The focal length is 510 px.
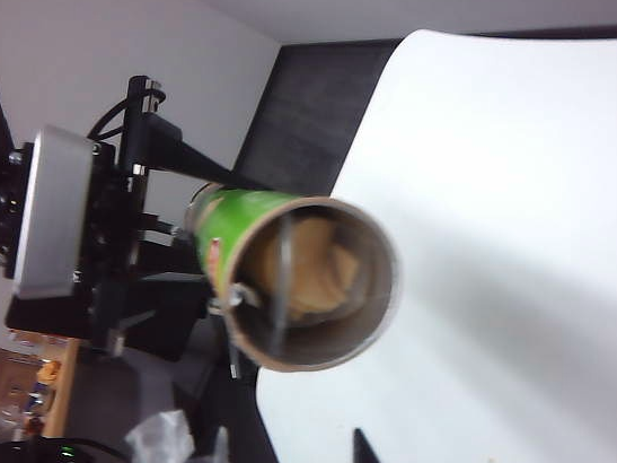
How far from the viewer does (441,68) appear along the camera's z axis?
0.491m

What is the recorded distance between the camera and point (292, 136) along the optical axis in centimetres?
262.1

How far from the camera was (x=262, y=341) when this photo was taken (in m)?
0.198

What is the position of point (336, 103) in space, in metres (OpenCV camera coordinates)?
(0.124, -0.563, 2.256)

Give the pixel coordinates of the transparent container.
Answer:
(285,277)

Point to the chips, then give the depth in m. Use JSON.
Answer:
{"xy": [310, 265], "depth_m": 0.213}

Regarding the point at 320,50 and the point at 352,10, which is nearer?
the point at 352,10

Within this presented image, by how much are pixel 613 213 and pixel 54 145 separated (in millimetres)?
290

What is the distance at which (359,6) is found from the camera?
1709mm

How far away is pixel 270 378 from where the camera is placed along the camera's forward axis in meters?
0.617

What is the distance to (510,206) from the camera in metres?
0.355

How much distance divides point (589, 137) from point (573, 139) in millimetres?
12

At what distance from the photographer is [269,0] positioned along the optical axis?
2.148 metres

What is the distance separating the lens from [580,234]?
29.9 cm

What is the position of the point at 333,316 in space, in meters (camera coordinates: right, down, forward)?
(0.011, 0.036, 0.218)

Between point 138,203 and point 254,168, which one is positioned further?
point 254,168

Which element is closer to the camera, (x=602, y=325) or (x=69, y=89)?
(x=602, y=325)

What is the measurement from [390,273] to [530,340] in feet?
0.490

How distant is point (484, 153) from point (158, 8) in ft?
8.481

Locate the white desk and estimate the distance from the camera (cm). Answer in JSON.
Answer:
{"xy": [530, 249], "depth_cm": 32.8}
